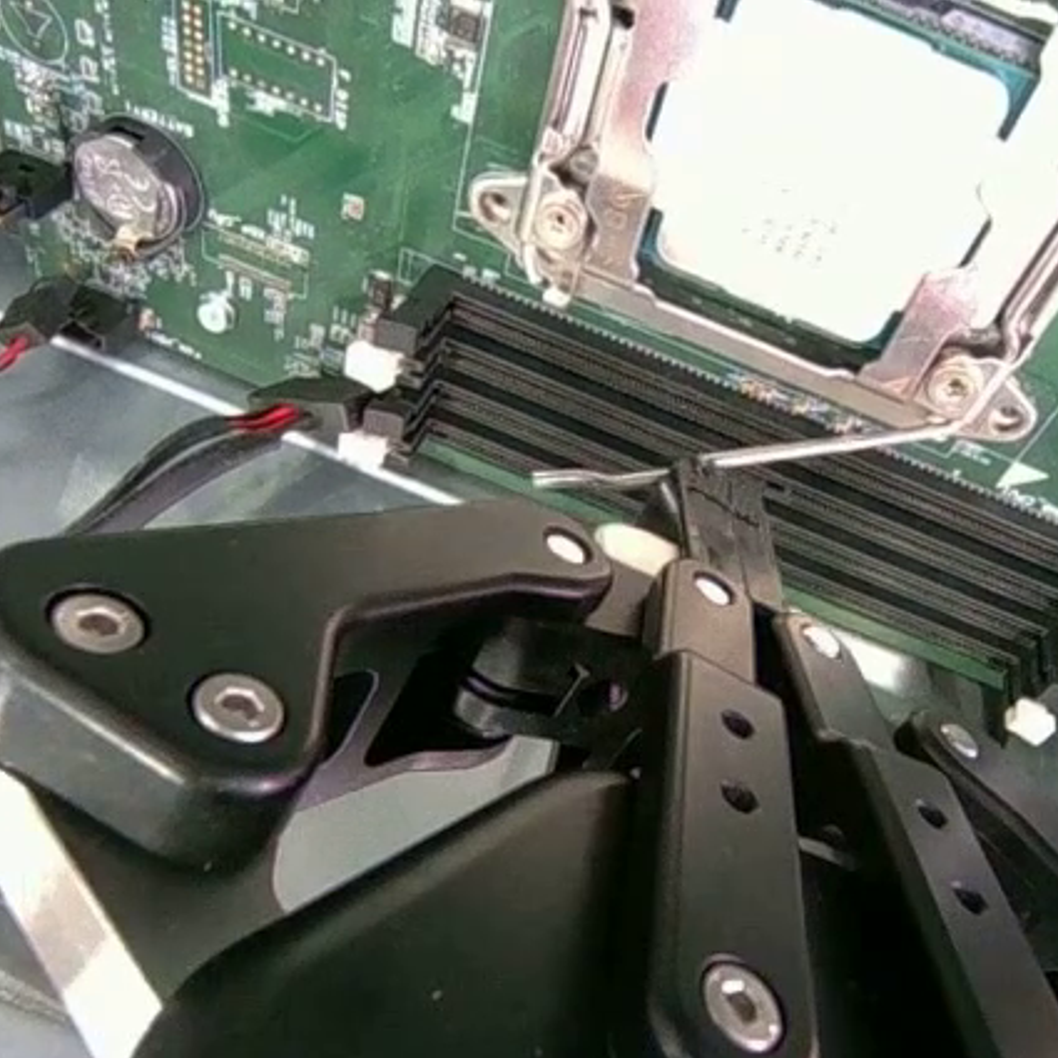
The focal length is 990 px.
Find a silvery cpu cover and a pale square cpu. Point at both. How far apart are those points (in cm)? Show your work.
Silvery cpu cover: pixel (586, 135), depth ≈ 14.7 cm
Pale square cpu: pixel (822, 173), depth ≈ 14.0 cm
Difference in the image plane ≈ 3.5 cm
Depth difference = 14.7 − 14.0 = 0.7 cm
Straight-line distance = √(difference in the image plane² + depth difference²) = √(3.5² + 0.7²) = 3.6 cm
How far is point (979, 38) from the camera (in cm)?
12.6
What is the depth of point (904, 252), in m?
0.15
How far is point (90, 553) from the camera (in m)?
0.08
